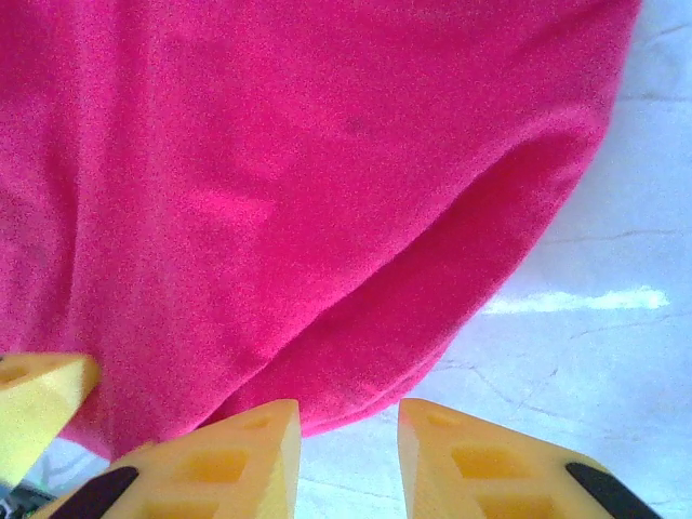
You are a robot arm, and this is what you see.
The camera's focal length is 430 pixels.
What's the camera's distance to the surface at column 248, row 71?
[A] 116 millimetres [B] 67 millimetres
A
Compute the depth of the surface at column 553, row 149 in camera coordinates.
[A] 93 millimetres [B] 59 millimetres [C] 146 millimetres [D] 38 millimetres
A
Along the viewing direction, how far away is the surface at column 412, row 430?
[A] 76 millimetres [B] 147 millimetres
A
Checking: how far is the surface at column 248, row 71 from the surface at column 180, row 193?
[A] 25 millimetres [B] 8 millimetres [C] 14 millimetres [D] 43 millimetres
D
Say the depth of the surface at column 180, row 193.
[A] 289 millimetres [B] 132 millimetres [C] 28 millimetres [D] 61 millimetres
B
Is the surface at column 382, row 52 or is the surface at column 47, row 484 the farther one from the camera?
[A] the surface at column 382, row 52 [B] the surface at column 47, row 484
B
